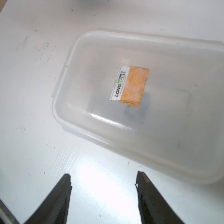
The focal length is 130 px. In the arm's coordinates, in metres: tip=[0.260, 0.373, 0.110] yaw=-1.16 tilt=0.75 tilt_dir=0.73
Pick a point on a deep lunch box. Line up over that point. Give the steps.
Deep lunch box: at (152, 104)
Where the gripper would land: (121, 162)
Offset right in the image ≈ 0.052 m
Offset up in the image ≈ 0.081 m
Image right, in the arm's axes = (cos(yaw), sin(yaw)) = (cos(-1.16), sin(-1.16)) = (0.399, -0.917)
Image up, in the arm's axes = (-sin(yaw), cos(yaw)) = (0.917, 0.399)
Move = offset right × image right + offset up × image up = 0.052 × (0.399, -0.917) + 0.081 × (0.917, 0.399) = (0.095, -0.015) m
Target = tip + move = (0.260, 0.373) + (0.095, -0.015) = (0.355, 0.358) m
Distance to move = √(0.095² + (-0.015)²) = 0.096 m
Already lined up (within 0.02 m)? 0.096 ≥ 0.02, so no
